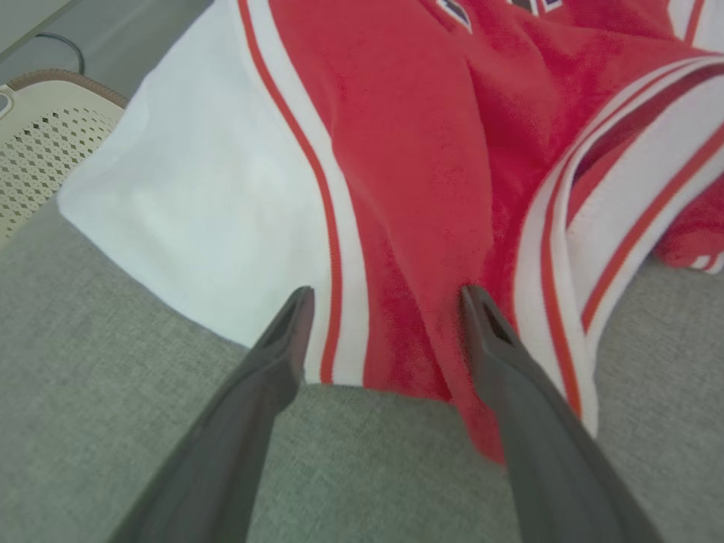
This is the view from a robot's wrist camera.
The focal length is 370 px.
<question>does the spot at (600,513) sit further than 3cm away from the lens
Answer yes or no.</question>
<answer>yes</answer>
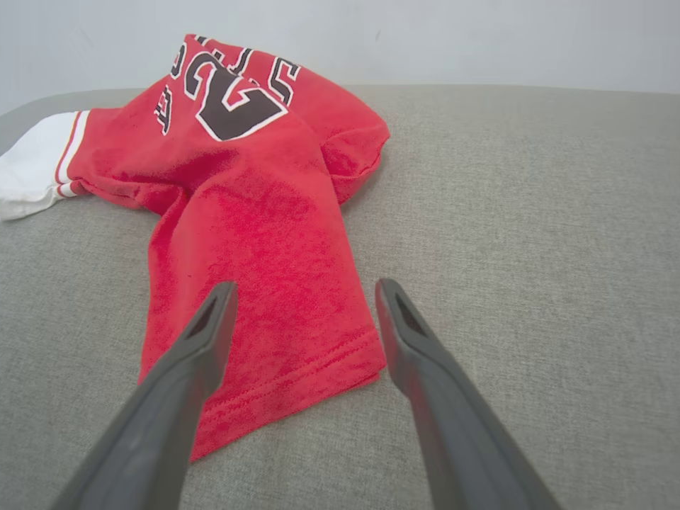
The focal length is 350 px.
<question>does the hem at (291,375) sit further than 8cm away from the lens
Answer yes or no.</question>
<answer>yes</answer>
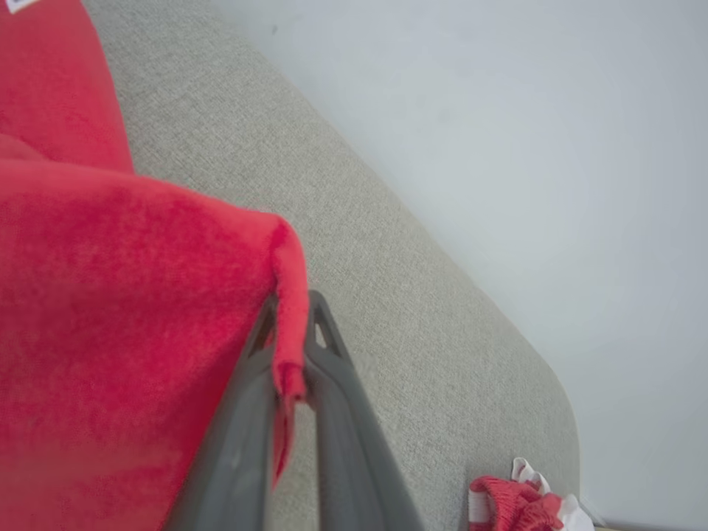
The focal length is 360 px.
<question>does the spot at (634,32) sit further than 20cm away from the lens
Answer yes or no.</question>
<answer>yes</answer>
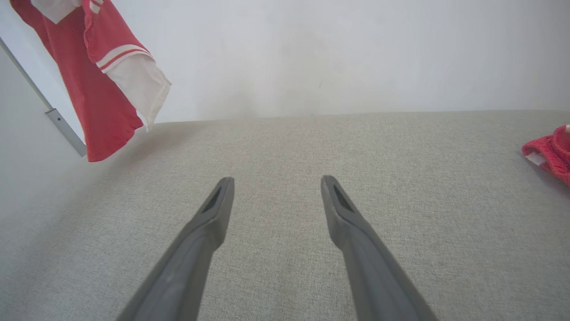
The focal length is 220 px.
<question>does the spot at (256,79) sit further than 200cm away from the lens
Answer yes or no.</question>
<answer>no</answer>
